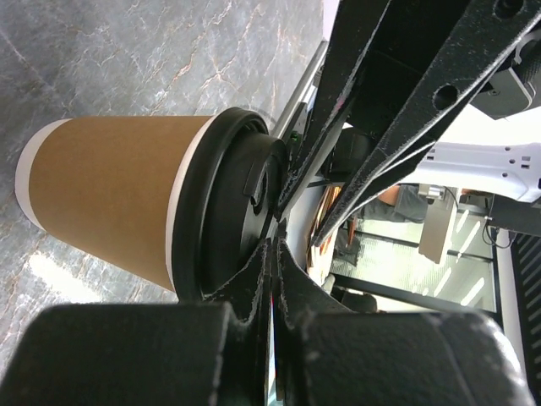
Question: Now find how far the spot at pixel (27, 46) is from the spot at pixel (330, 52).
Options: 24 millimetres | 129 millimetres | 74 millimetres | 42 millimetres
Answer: 129 millimetres

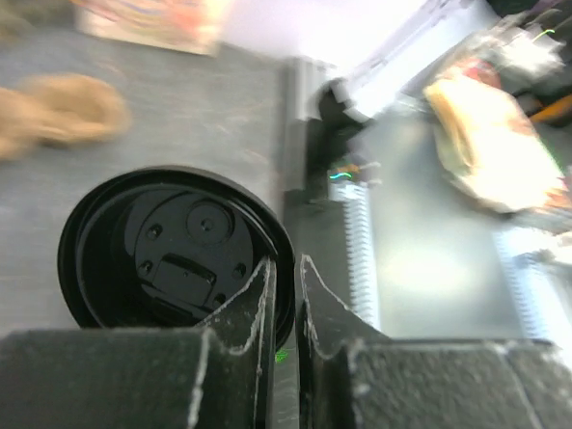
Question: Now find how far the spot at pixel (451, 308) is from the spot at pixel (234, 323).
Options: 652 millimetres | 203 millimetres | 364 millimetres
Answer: 652 millimetres

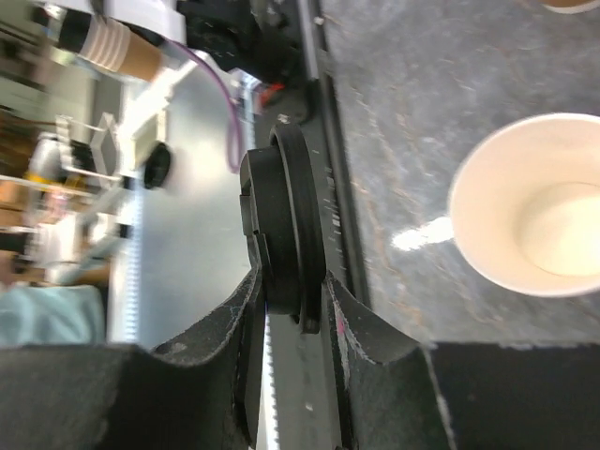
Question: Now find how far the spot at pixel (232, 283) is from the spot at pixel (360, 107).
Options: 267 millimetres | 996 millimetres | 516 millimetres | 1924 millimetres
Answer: 267 millimetres

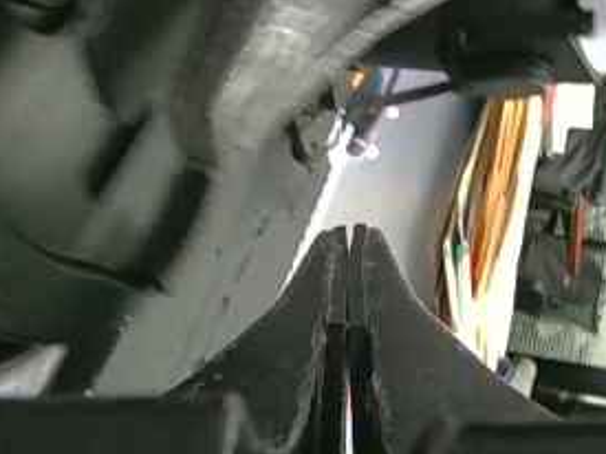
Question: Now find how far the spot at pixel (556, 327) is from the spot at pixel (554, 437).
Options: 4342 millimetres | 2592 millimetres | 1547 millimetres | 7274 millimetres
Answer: 4342 millimetres

